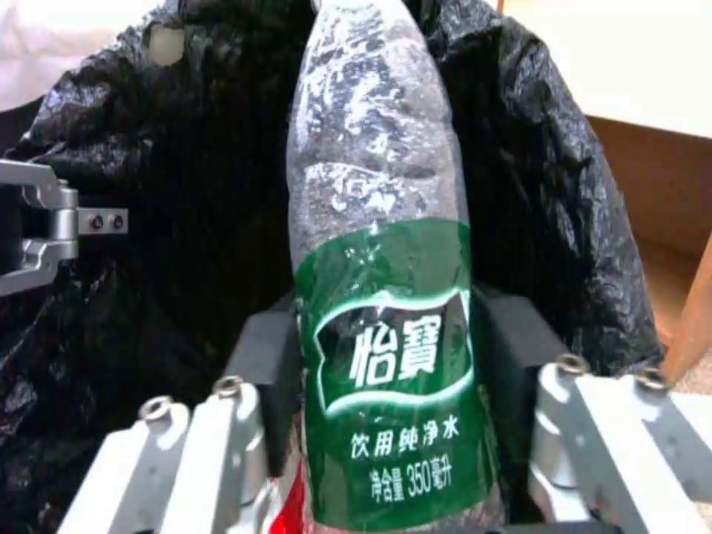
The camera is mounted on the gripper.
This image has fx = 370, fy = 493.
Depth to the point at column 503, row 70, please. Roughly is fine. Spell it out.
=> Sixteen centimetres
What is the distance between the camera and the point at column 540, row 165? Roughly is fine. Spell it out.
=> Fifteen centimetres
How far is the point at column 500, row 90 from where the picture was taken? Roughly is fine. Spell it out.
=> Sixteen centimetres
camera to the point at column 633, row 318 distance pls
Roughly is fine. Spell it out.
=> Thirteen centimetres
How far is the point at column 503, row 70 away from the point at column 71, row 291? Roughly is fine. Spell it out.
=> Twenty-two centimetres
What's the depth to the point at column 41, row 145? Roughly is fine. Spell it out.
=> Sixteen centimetres
